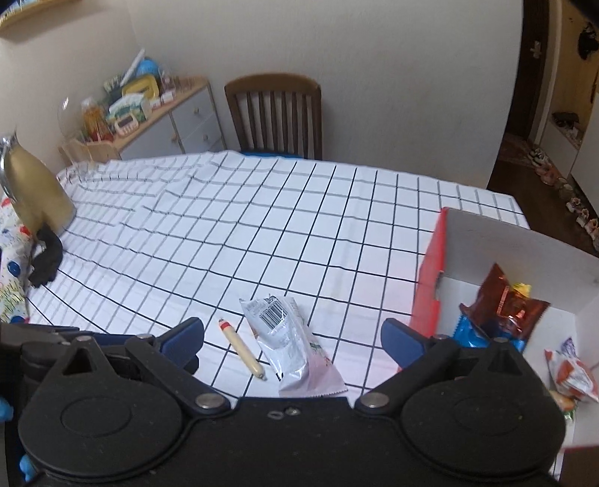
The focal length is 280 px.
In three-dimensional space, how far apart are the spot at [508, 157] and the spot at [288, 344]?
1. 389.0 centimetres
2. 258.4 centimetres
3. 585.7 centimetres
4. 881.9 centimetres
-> 2
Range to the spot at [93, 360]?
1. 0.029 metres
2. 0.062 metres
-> 2
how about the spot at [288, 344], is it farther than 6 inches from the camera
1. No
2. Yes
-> 2
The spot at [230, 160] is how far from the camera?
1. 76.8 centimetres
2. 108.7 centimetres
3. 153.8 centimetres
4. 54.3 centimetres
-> 4
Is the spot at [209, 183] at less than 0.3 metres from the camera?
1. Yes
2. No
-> 2
